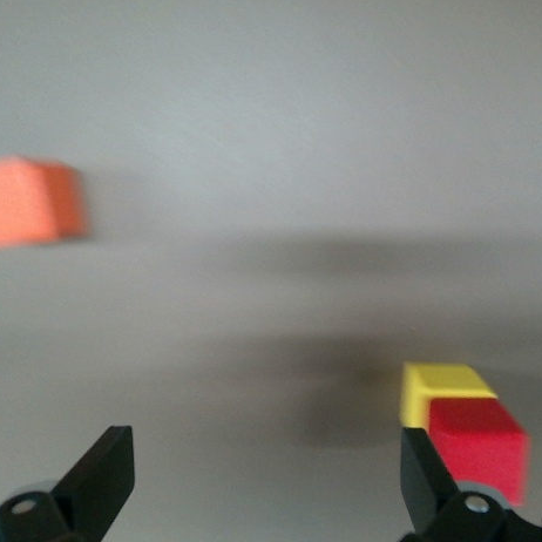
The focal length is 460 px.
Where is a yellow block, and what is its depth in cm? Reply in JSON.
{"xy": [427, 383], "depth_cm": 32.1}
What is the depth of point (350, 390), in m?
0.365
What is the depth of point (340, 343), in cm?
35.7
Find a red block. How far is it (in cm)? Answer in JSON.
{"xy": [482, 445], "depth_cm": 25.9}
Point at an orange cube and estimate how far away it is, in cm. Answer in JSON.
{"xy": [15, 201], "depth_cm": 29.3}
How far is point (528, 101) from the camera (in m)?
0.321
